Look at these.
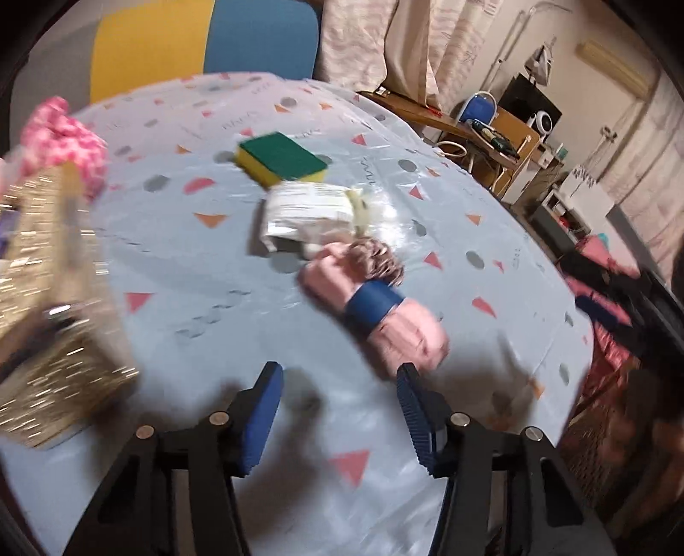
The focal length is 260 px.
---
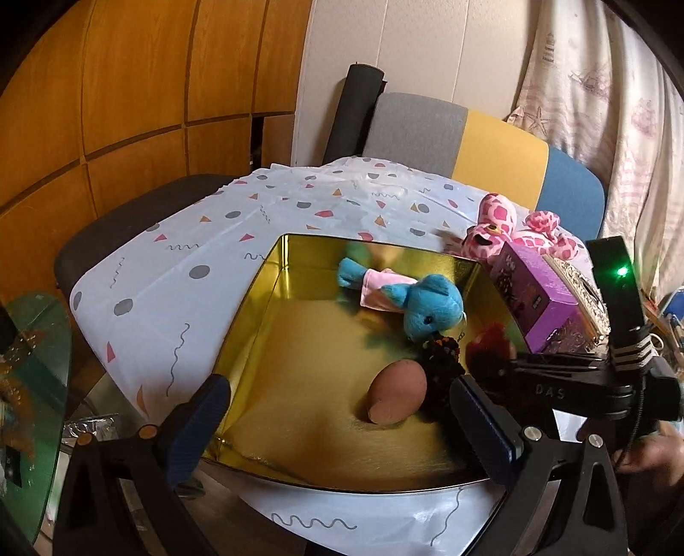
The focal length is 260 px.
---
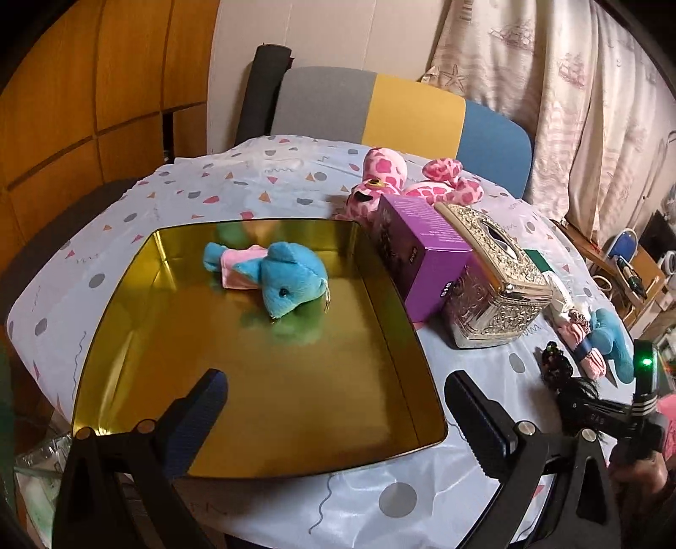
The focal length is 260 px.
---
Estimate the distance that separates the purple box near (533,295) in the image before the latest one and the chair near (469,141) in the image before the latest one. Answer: 893 mm.
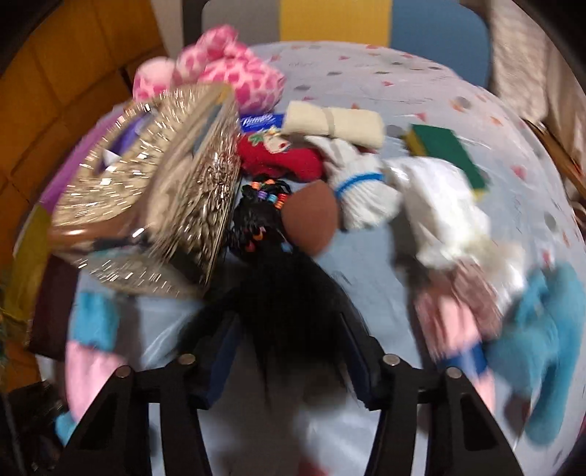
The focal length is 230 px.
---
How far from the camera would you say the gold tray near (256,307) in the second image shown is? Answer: 262 mm.
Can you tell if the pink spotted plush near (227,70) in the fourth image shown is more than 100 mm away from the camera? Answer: Yep.
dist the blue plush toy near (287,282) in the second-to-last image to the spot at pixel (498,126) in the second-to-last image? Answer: 1135 mm.
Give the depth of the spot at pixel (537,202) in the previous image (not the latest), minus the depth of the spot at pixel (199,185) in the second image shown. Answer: 277 mm.
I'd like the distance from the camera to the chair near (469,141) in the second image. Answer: 805 mm.
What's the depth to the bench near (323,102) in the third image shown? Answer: 819 mm.
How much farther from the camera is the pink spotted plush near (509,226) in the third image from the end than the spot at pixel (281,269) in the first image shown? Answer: 124 mm.
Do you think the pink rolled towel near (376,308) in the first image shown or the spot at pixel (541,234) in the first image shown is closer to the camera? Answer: The pink rolled towel near (376,308) in the first image shown.
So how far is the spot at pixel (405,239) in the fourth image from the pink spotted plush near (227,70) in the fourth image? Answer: 268 mm.
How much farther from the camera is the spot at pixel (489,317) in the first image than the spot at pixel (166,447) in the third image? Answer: 211 mm.
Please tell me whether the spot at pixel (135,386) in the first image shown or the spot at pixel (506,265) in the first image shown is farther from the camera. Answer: The spot at pixel (506,265) in the first image shown.
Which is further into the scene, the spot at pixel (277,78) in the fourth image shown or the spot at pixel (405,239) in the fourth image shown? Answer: The spot at pixel (277,78) in the fourth image shown.
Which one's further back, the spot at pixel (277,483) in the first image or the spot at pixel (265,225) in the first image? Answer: The spot at pixel (265,225) in the first image.
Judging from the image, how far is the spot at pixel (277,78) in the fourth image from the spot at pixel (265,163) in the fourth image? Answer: 162 mm.
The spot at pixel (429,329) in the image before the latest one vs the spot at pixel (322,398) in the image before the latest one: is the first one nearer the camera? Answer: Nope.
